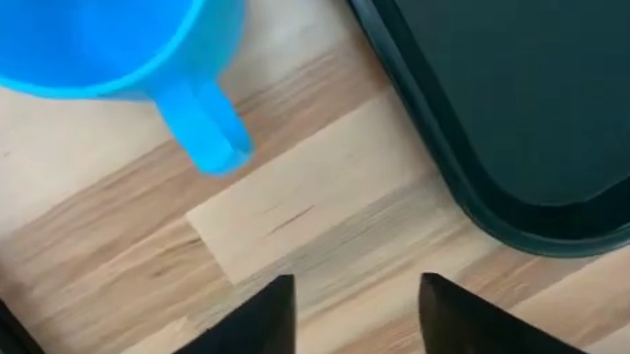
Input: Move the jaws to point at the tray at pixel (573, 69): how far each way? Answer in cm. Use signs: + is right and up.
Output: [10.9, 5.0]
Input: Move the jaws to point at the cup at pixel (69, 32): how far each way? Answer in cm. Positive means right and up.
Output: [-12.0, 6.6]
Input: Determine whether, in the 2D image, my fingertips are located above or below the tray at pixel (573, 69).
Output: Below.
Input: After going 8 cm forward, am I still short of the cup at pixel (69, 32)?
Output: Yes.
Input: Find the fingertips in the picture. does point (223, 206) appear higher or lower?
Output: Higher.
